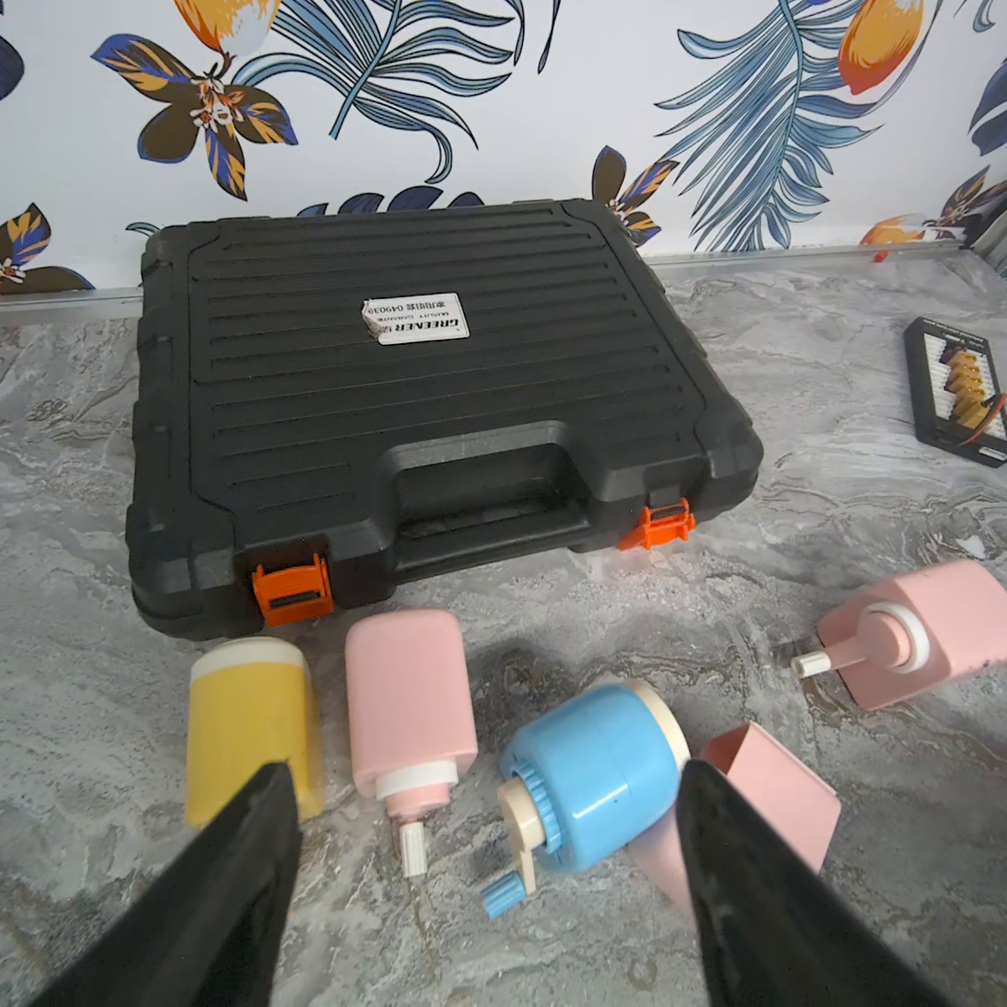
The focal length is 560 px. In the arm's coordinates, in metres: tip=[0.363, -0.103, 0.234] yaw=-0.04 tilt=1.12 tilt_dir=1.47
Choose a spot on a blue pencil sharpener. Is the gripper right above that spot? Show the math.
Blue pencil sharpener: pixel (594, 777)
Where the gripper would land: (428, 883)
Gap right in the image: about 0.062 m
Gap up in the image: about 0.030 m
Image right, in the arm's axes = (cos(yaw), sin(yaw)) = (cos(-0.04), sin(-0.04)) = (0.999, -0.040)
Image up, in the arm's axes = (-sin(yaw), cos(yaw)) = (0.040, 0.999)
Move = gap right * image right + gap up * image up = 0.062 * (0.999, -0.040) + 0.030 * (0.040, 0.999) = (0.063, 0.027) m
New position = tip + move = (0.363, -0.103) + (0.063, 0.027) = (0.426, -0.076) m
Distance to move = sqrt(0.063^2 + 0.027^2) = 0.069 m
Lined up (within 0.02 m)? 0.069 >= 0.02, so no
